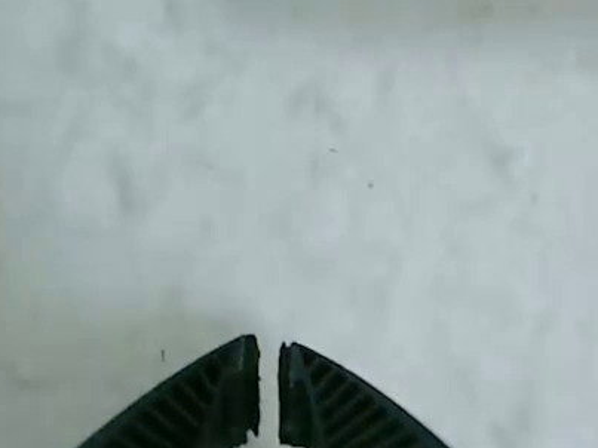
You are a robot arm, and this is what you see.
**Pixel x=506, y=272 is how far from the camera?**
about 7.0 inches

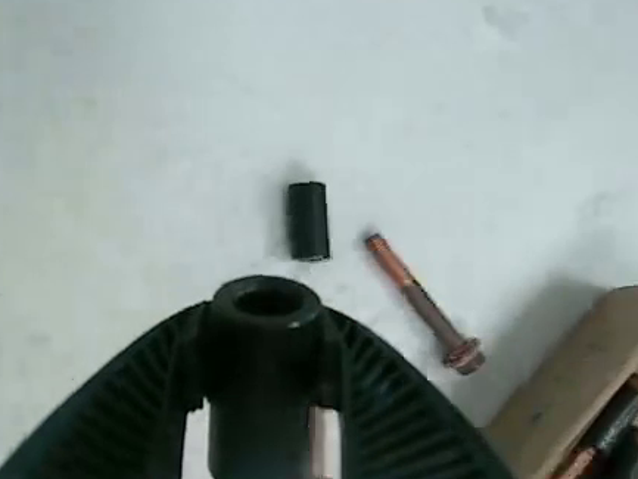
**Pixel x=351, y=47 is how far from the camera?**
about 12.9 inches

